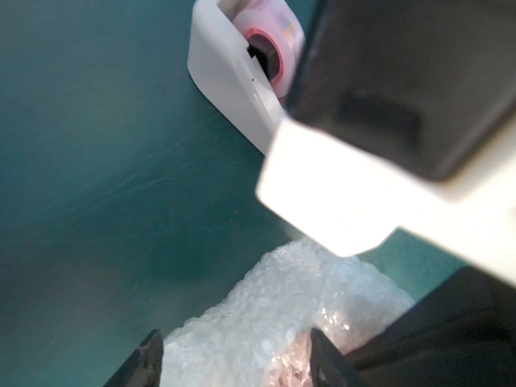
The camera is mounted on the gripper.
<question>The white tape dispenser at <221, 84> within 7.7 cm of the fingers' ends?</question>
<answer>No.</answer>
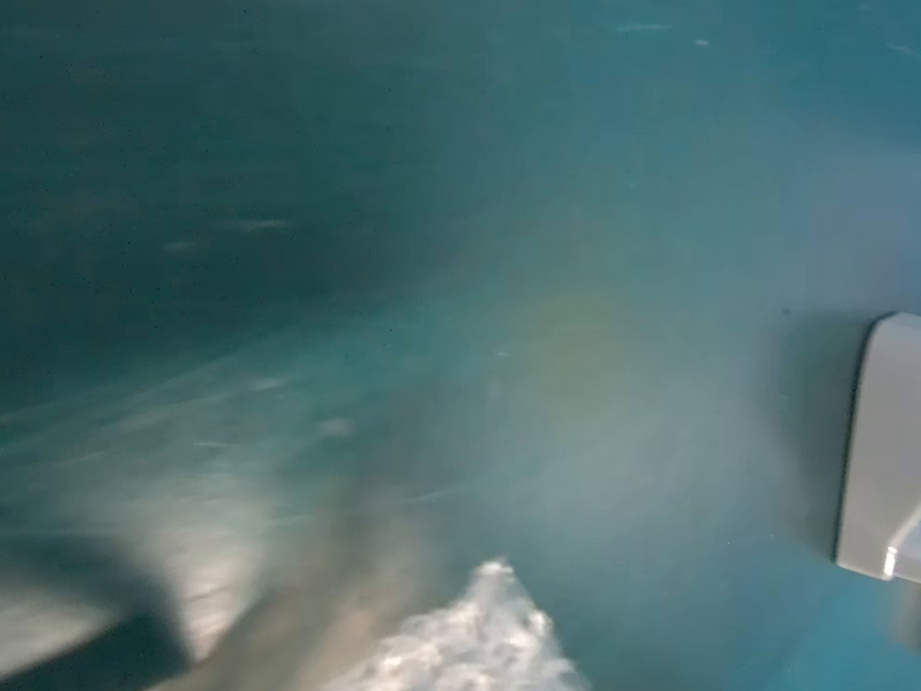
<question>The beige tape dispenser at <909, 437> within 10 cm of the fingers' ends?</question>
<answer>No.</answer>
